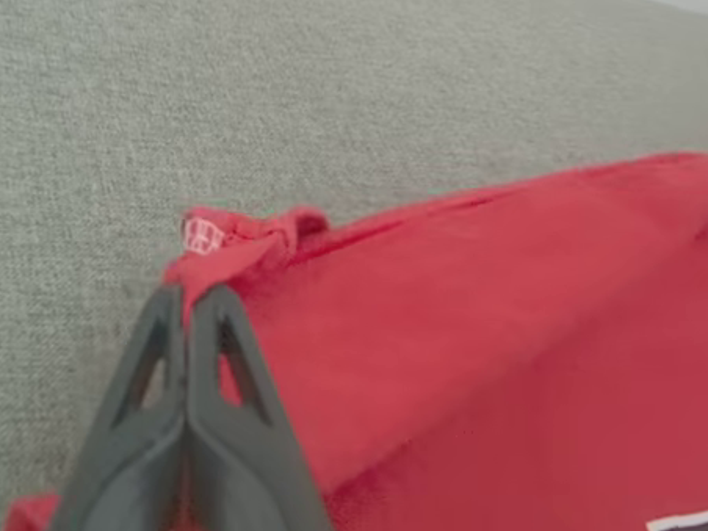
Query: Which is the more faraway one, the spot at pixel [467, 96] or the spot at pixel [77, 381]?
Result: the spot at pixel [467, 96]
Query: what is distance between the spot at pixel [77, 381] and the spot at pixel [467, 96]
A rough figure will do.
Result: approximately 7 inches
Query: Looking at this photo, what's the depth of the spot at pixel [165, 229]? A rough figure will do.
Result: approximately 7 inches
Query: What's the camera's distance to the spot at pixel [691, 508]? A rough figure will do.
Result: approximately 8 inches
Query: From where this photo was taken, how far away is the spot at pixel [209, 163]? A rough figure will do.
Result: approximately 7 inches
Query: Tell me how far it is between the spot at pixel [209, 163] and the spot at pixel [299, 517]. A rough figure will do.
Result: approximately 5 inches
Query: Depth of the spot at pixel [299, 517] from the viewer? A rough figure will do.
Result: approximately 3 inches
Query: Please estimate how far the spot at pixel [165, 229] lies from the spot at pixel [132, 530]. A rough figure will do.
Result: approximately 4 inches
